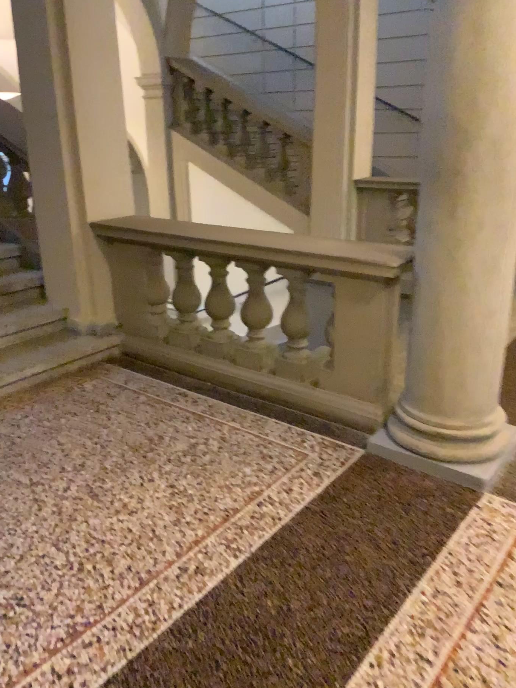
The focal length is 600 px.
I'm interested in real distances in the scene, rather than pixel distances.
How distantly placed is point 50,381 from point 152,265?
909 millimetres

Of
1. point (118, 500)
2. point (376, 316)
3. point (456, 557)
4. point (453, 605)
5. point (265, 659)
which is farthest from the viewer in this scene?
point (376, 316)

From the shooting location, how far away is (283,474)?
261cm

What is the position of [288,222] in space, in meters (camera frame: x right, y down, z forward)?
(0.18, -0.69, 3.42)

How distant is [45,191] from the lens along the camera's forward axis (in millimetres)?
3774

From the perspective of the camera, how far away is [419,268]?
2.48 metres

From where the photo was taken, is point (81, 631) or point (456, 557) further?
point (456, 557)

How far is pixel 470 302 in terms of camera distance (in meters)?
2.36

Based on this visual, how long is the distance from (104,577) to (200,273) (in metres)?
1.89

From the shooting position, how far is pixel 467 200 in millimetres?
2241

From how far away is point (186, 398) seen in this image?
333cm

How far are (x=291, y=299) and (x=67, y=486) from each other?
1418 mm

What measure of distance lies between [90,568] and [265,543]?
2.02ft

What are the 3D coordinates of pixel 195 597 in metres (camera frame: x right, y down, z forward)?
(-0.20, 0.81, 1.95)

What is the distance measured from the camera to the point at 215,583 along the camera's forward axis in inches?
79.3

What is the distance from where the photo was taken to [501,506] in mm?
2383

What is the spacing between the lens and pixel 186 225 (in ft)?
11.2

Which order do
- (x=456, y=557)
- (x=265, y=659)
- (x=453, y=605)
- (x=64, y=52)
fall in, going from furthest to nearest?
1. (x=64, y=52)
2. (x=456, y=557)
3. (x=453, y=605)
4. (x=265, y=659)

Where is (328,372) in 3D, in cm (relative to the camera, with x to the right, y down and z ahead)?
(36, 15, 306)

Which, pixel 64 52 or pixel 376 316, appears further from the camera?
pixel 64 52

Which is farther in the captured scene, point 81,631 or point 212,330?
point 212,330

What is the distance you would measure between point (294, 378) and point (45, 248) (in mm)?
1941

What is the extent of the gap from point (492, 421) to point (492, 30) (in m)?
1.49
